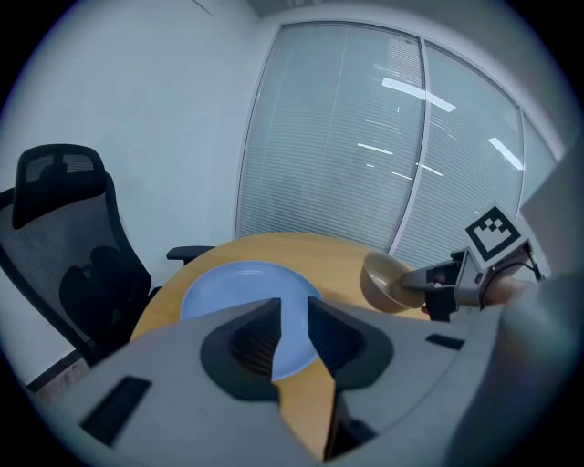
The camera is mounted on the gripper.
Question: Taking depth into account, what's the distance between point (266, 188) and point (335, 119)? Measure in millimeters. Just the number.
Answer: 569

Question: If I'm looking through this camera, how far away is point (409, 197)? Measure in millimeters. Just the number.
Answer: 596

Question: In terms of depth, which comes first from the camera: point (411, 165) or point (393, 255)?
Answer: point (411, 165)

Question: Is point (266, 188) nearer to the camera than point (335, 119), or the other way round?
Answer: point (335, 119)

